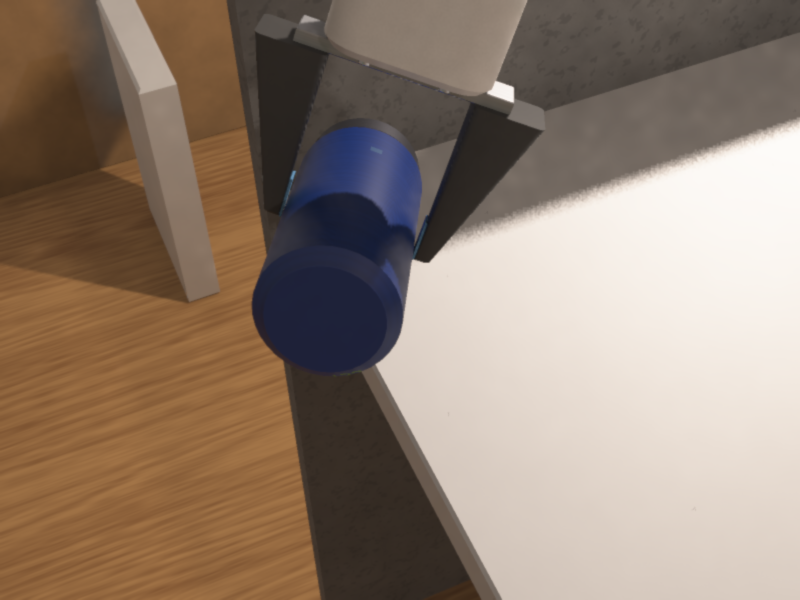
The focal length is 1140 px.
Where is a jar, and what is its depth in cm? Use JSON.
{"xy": [342, 252], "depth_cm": 44.4}
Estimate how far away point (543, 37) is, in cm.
71.3
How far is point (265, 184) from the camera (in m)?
0.50
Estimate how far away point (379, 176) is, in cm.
50.8
